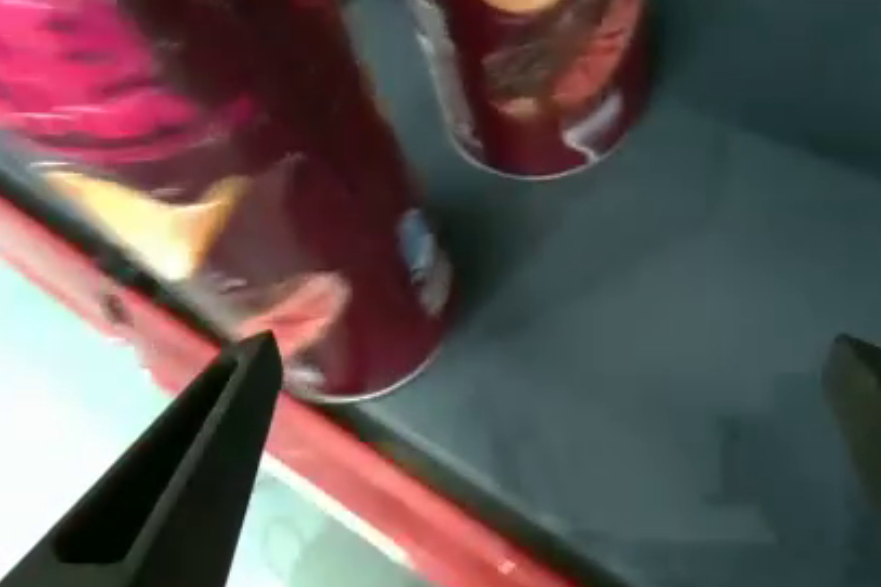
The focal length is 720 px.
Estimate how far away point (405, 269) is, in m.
0.171
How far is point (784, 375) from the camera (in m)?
0.192
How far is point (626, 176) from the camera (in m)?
0.227
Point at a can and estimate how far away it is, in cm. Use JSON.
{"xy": [533, 53], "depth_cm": 18.0}
